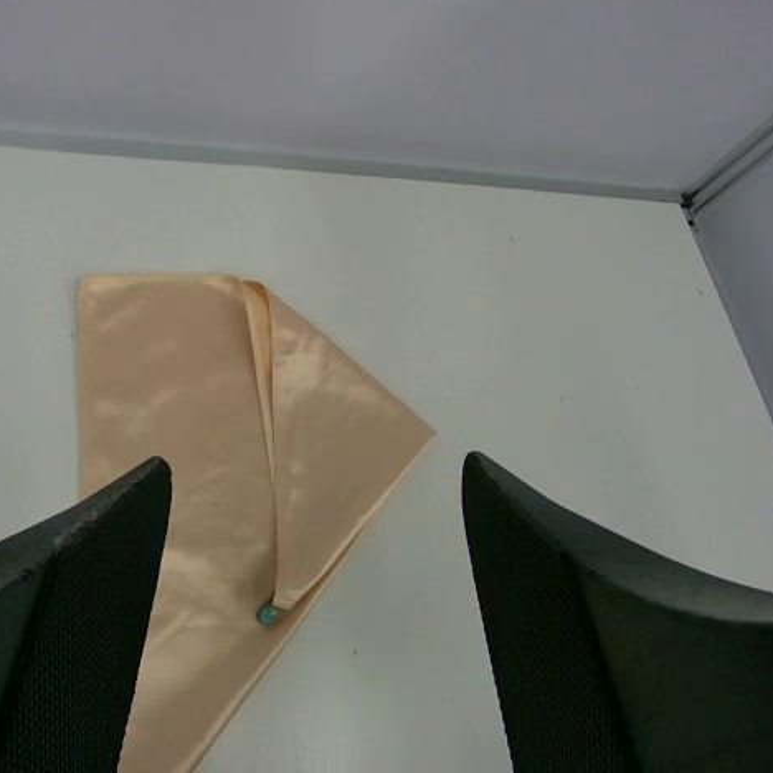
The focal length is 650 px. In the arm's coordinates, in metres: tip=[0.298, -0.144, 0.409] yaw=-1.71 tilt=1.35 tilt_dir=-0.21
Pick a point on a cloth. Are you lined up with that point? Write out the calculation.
Cloth: at (284, 446)
Spot straight below the gripper: (172, 628)
Offset right in the picture ≈ 0.083 m
Offset up in the picture ≈ 0.153 m
Picture right, in the arm's axes = (cos(yaw), sin(yaw)) = (cos(-1.71), sin(-1.71)) = (-0.139, -0.990)
Picture up, in the arm's axes = (-sin(yaw), cos(yaw)) = (0.990, -0.139)
Move = offset right × picture right + offset up × picture up = 0.083 × (-0.139, -0.990) + 0.153 × (0.990, -0.139) = (0.140, -0.103) m
Goal = tip + move = (0.298, -0.144) + (0.140, -0.103) = (0.438, -0.247) m
Distance to move = √(0.140² + (-0.103)²) = 0.174 m
Lined up (within 0.02 m)? 0.174 ≥ 0.02, so no
